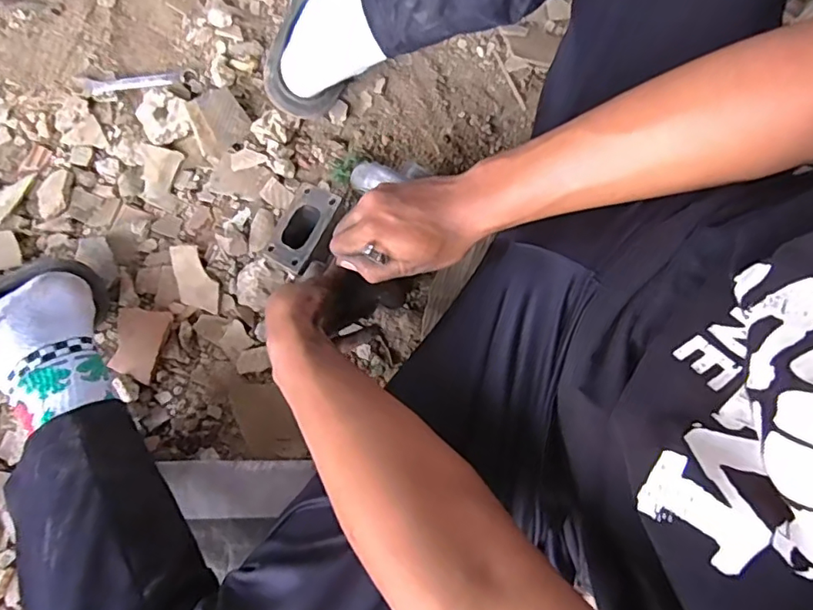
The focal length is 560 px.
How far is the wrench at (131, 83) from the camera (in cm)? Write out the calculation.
Opposite edges: (81, 90), (200, 81)
Physical span across the line of sight ≈ 15.7 cm
Span in pixels = √((200 − 81)² + (90 − 81)²) = 119 px
Distance from the camera = focal length × physical span ÷ span in pixels = 560 × 15.7 ÷ 119 = 73.9 cm
